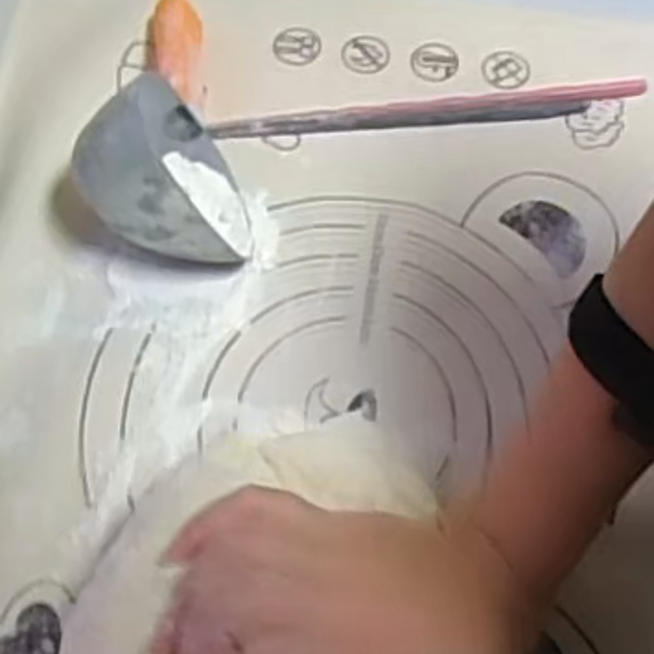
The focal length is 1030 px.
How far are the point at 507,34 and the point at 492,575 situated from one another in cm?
33.1

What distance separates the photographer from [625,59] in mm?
562

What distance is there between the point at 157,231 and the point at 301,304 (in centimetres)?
7.5

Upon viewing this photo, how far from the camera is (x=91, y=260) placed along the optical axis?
508 mm

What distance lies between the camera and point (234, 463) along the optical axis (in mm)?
405

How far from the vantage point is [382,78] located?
0.564 meters

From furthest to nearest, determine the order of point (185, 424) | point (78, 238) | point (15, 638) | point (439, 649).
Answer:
1. point (78, 238)
2. point (185, 424)
3. point (15, 638)
4. point (439, 649)

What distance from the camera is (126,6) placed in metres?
0.589

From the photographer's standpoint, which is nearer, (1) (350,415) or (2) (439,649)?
(2) (439,649)

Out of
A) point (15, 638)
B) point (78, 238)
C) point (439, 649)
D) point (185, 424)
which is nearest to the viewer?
point (439, 649)

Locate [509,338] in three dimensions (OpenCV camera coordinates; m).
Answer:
(0.086, 0.005, 0.487)

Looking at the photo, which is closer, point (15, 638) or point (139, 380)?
point (15, 638)

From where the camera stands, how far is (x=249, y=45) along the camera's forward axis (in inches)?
22.51

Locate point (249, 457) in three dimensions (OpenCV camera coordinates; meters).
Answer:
(-0.031, 0.052, 0.410)

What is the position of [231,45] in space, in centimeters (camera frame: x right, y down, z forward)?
(-5.1, -15.0, 56.7)

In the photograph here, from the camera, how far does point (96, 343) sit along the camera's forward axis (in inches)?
18.95

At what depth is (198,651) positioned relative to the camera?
0.326 metres

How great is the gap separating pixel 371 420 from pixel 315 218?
113 millimetres

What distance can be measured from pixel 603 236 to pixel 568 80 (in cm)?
9.8

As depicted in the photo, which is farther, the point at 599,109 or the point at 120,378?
the point at 599,109

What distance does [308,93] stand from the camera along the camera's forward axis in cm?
55.5

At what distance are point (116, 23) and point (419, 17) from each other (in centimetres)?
16.7

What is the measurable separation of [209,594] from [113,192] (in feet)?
0.661
